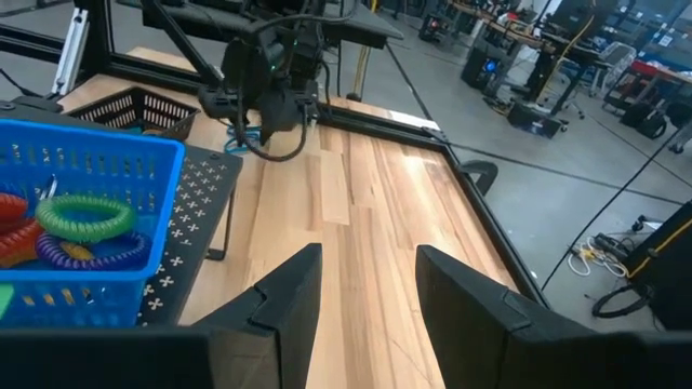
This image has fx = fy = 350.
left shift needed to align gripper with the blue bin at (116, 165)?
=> Yes.
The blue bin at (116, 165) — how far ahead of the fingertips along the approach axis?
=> The blue bin at (116, 165) is 12.0 centimetres ahead.
